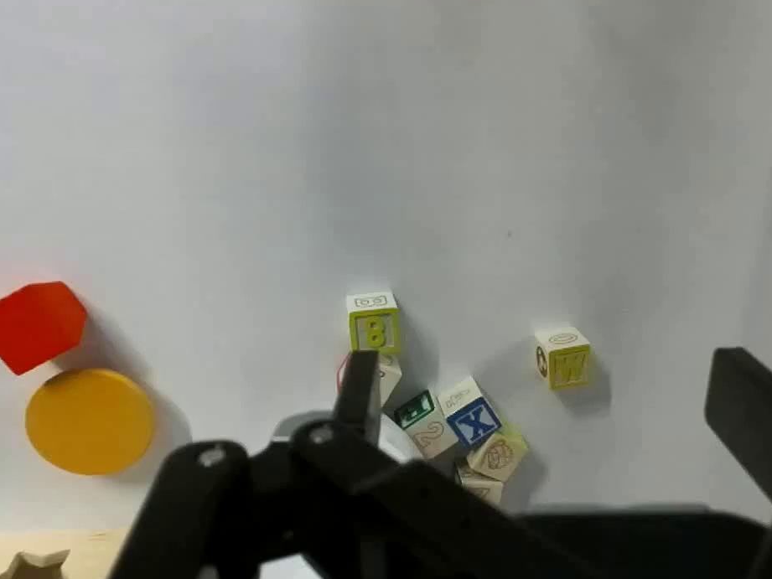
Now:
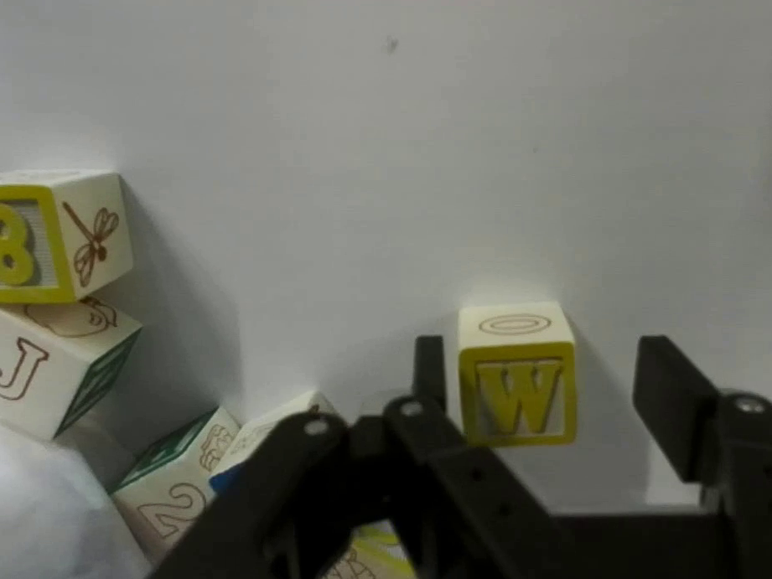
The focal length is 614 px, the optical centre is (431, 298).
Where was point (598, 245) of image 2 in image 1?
[588, 301]
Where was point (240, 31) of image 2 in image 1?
[448, 232]
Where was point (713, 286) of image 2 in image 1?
[633, 313]
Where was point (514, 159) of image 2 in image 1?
[556, 271]
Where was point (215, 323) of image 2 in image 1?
[427, 351]
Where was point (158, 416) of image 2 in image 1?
[396, 398]
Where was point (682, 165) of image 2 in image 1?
[619, 268]
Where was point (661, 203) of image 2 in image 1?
[612, 283]
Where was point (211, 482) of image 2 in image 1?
[447, 420]
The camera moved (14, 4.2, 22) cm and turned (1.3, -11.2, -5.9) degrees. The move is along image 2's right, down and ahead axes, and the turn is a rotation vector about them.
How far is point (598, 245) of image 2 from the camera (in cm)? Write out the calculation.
Match in image 1: (588, 301)
Lens distortion: small
Without the rotation = (588, 301) rotated by (-1.3, 11.2, 5.9) degrees = (722, 340)
Parallax in x = 722 - 598 = 124 px
Pixels from centre = 722 - 431 = 291 px
Depth = (focal length · move right - pixels from centre · move ahead) / parallax = (614 · 14 - 291 · 22) / 124 = (8596 - 6402) / 124 = 2194 / 124 = 17.7 cm
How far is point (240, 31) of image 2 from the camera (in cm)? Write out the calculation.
Match in image 1: (448, 232)
Lens distortion: small
Without the rotation = (448, 232) rotated by (-1.3, 11.2, 5.9) degrees = (576, 253)
Parallax in x = 576 - 240 = 336 px
Pixels from centre = 576 - 431 = 145 px
Depth = (focal length · move right - pixels from centre · move ahead) / parallax = (614 · 14 - 145 · 22) / 336 = (8596 - 3190) / 336 = 5406 / 336 = 16.1 cm
